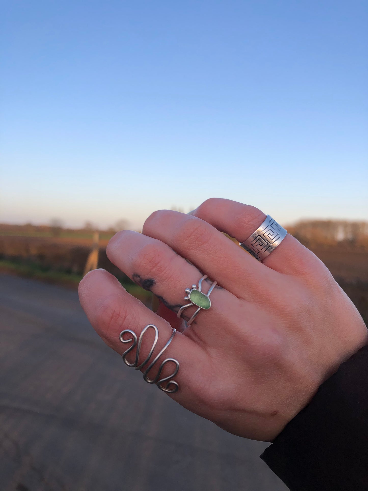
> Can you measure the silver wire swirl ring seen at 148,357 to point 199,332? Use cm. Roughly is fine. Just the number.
2
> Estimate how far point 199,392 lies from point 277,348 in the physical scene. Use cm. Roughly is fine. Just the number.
3
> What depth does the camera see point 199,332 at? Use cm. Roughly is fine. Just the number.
12
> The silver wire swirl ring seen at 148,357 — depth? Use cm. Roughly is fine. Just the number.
11
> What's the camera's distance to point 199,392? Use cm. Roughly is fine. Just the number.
12
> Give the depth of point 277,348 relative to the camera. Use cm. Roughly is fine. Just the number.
11
